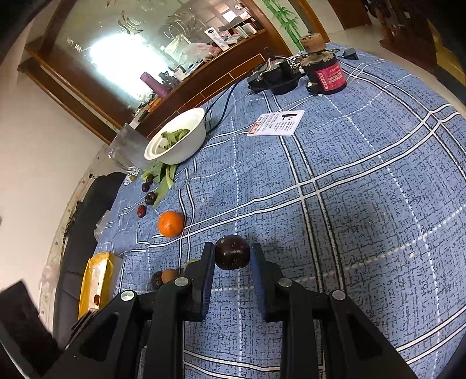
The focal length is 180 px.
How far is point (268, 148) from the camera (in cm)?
20.6
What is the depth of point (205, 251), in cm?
10.8
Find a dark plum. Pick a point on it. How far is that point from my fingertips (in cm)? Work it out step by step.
Where the fingertips would meet: pixel (231, 250), depth ≈ 12.9 cm
Dark plum: pixel (232, 252), depth ≈ 12.1 cm
Forward = object depth - fingertip depth = 12.1 - 12.9 = -0.8 cm
Right of the fingertips ≈ 0.0 cm
Down from the fingertips ≈ -0.1 cm
Total distance = √(forward² + right² + down²) = √((-0.8)² + 0.0² + (-0.1)²) = 0.8 cm
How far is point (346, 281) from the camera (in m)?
0.09
